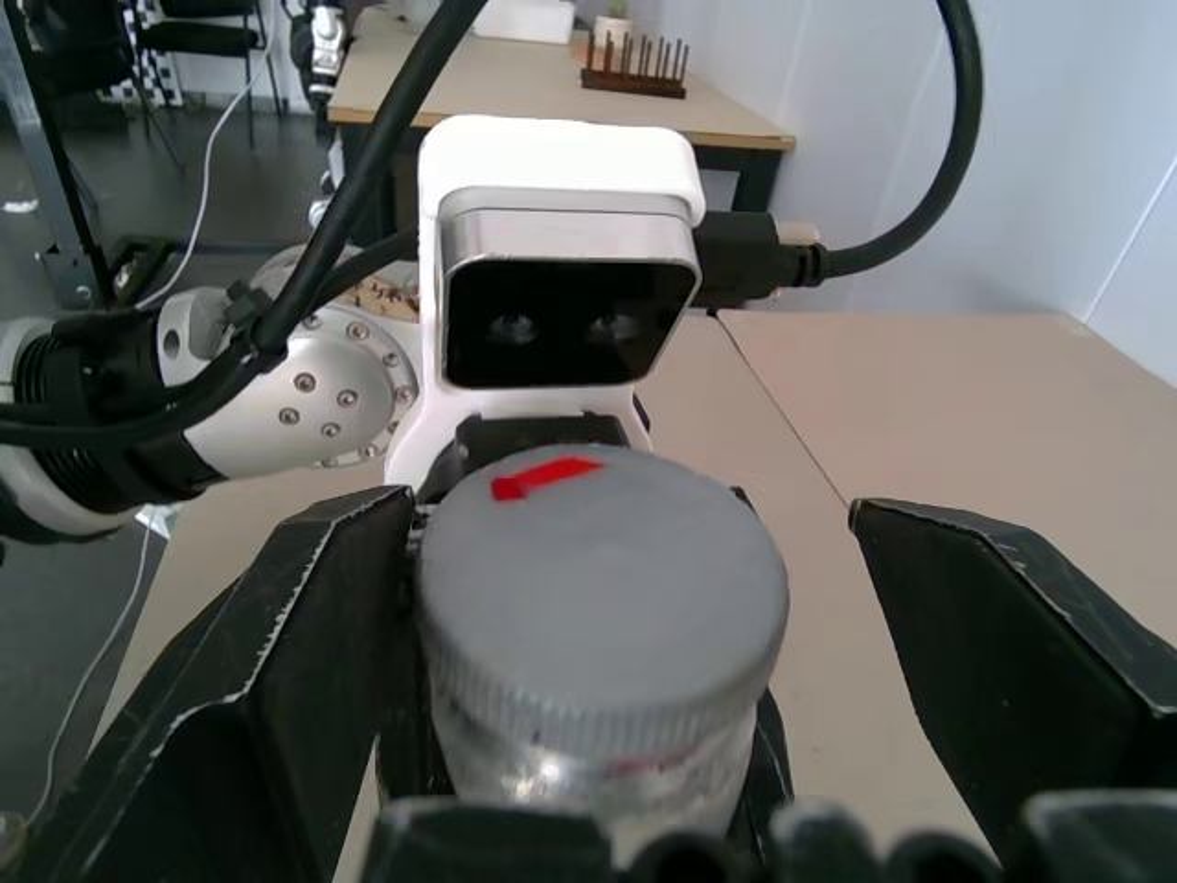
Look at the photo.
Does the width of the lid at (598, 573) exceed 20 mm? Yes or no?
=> Yes
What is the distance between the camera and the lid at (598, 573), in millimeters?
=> 86
